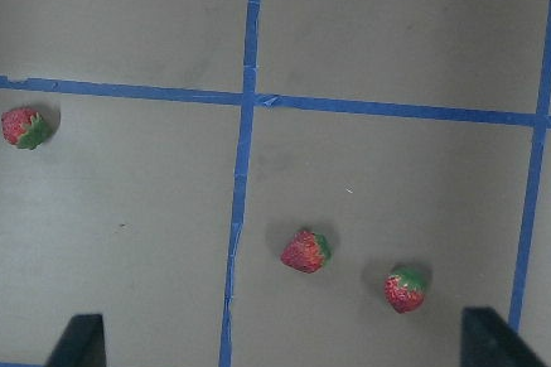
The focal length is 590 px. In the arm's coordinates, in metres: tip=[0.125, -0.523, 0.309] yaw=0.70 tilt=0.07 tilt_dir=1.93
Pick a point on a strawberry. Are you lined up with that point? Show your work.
Strawberry: pixel (307, 254)
Where the gripper would land: (245, 171)
Gap right in the image ≈ 0.045 m
Gap up in the image ≈ -0.061 m
Image right, in the arm's axes = (cos(yaw), sin(yaw)) = (cos(0.70), sin(0.70)) = (0.765, 0.644)
Image up, in the arm's axes = (-sin(yaw), cos(yaw)) = (-0.644, 0.765)
Move = gap right · image right + gap up · image up = 0.045 · (0.765, 0.644) + (-0.061) · (-0.644, 0.765) = (0.074, -0.018) m
New position = tip + move = (0.125, -0.523) + (0.074, -0.018) = (0.199, -0.541) m
Distance to move = √(0.074² + (-0.018)²) = 0.076 m
Lined up (within 0.02 m)? 0.076 ≥ 0.02, so no
